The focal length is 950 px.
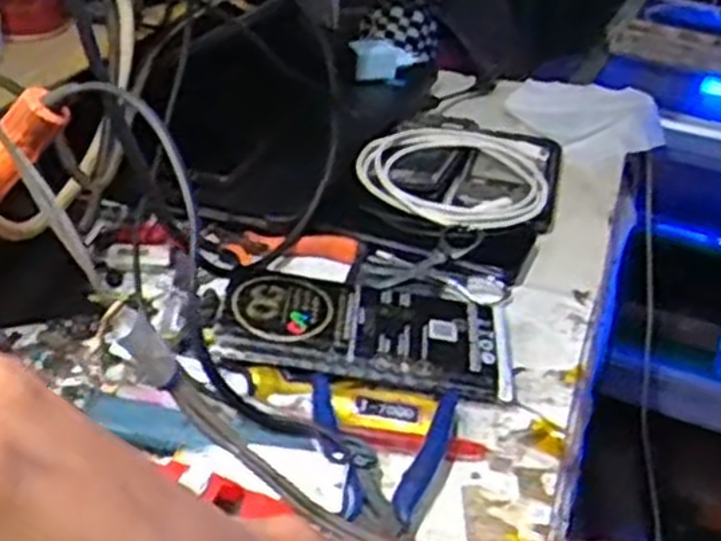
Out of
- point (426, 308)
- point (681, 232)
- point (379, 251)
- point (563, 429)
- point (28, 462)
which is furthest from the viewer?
point (681, 232)

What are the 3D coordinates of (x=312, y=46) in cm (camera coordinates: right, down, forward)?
(-3.2, -14.9, 62.9)

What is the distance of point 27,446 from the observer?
156mm

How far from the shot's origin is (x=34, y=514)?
14.9 cm

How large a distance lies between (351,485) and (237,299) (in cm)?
14.3

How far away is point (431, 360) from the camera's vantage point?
524 mm

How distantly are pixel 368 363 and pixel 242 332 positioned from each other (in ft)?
0.233

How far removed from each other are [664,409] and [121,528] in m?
1.123

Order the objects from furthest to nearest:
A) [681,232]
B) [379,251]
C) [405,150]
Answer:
[681,232] > [405,150] > [379,251]

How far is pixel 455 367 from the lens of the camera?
20.59 inches

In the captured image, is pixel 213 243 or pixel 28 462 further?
pixel 213 243

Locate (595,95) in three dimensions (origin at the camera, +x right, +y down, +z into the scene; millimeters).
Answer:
(223, -165, 895)

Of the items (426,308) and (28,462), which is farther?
(426,308)

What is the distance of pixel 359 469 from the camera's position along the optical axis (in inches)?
18.02

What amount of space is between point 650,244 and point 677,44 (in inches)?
9.88

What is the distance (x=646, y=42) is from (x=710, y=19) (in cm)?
20.9

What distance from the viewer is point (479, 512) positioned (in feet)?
1.474

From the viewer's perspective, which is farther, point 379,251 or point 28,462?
point 379,251

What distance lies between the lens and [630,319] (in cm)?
127.7

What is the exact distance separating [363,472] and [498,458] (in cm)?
7.3

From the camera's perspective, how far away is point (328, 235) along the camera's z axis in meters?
0.652

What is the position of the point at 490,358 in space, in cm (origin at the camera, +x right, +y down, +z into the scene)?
(7.3, 4.9, 53.1)

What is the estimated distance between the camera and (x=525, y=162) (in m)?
0.760
